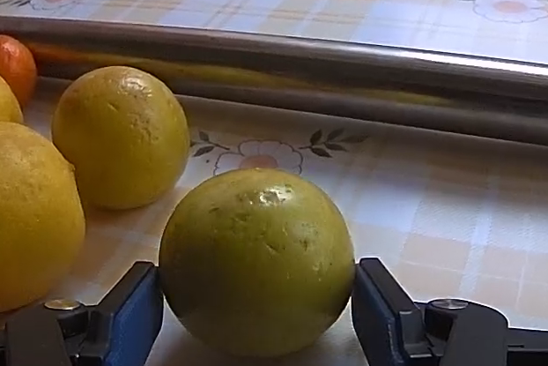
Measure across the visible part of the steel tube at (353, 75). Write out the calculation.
Actual span ≈ 2.6 cm
Endpoints: (348, 116), (358, 43)
Span in the image = √((358 − 348)² + (116 − 43)²) = 74 px
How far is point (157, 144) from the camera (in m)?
0.205
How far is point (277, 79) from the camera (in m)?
0.241
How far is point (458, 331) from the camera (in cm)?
8.8
